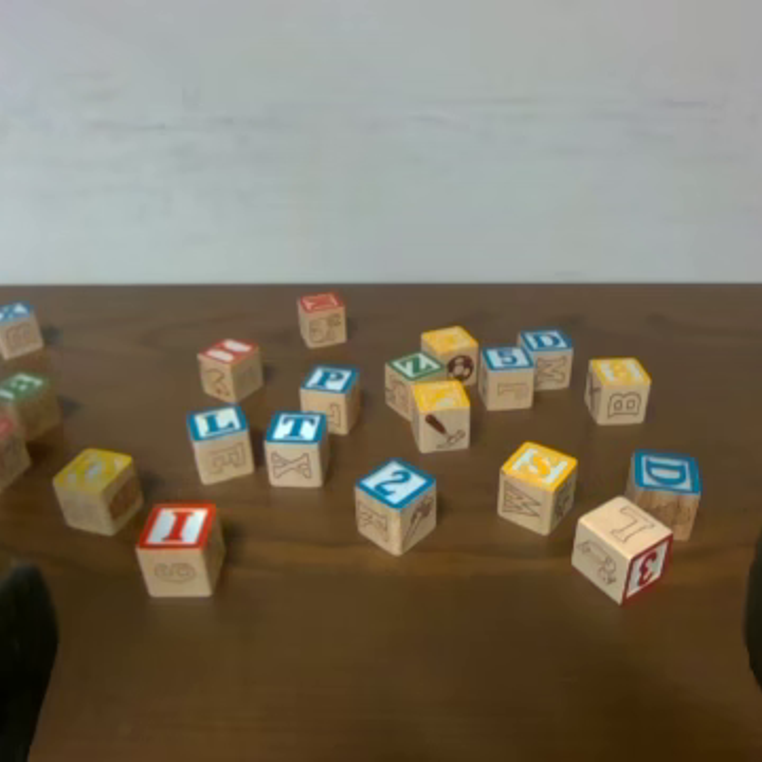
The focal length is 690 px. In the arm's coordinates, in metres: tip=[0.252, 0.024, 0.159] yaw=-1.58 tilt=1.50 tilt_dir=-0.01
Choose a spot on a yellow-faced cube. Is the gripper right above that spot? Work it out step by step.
Yellow-faced cube: at (98, 490)
Spot straight below the gripper: below the picture
Error right in the picture ≈ -0.153 m
Error up in the picture ≈ 0.202 m
Picture right, in the arm's axes = (cos(yaw), sin(yaw)) = (cos(-1.58), sin(-1.58)) = (-0.009, -1.000)
Picture up, in the arm's axes = (-sin(yaw), cos(yaw)) = (1.000, -0.009)
Move = error right × picture right + error up × picture up = -0.153 × (-0.009, -1.000) + 0.202 × (1.000, -0.009) = (0.203, 0.151) m
New position = tip + move = (0.252, 0.024) + (0.203, 0.151) = (0.455, 0.175) m
Distance to move = √(0.203² + 0.151²) = 0.253 m
Lined up (within 0.02 m)? 0.253 ≥ 0.02, so no
